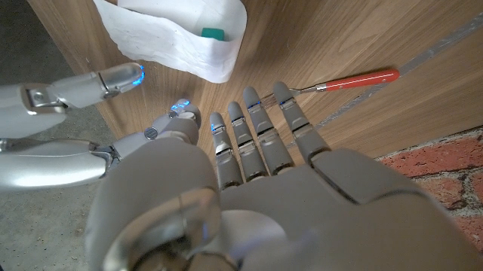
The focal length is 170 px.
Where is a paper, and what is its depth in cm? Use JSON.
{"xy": [153, 26], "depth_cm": 19.4}
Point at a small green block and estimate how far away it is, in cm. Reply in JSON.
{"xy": [215, 33], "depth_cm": 20.0}
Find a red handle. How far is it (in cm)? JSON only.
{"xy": [386, 76], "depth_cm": 22.4}
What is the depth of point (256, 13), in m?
0.18
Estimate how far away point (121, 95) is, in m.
0.32
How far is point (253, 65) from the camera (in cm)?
24.3
